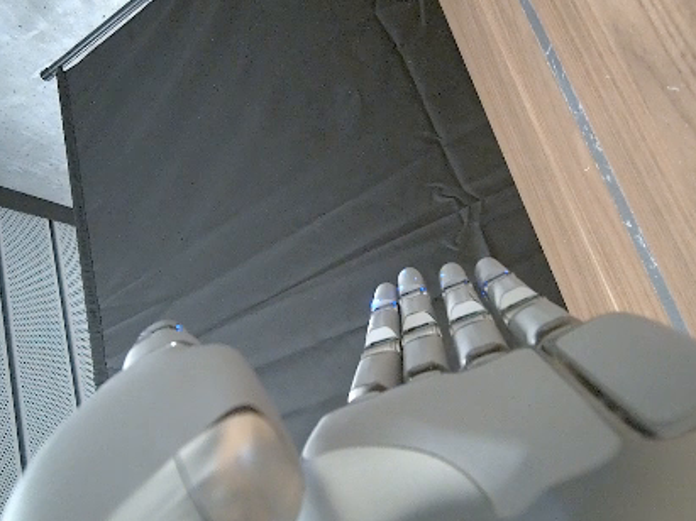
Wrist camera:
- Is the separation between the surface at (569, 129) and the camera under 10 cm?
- No.
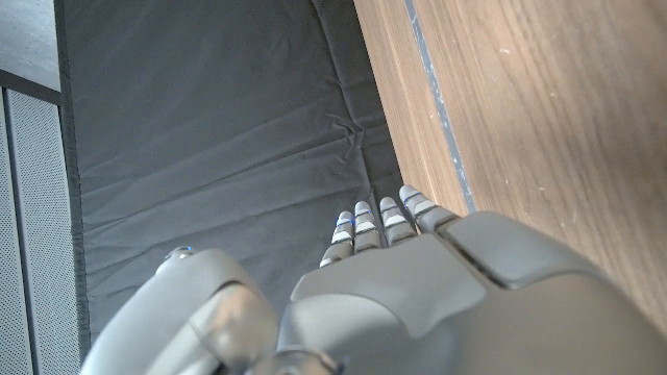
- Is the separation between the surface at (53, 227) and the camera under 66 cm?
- No.
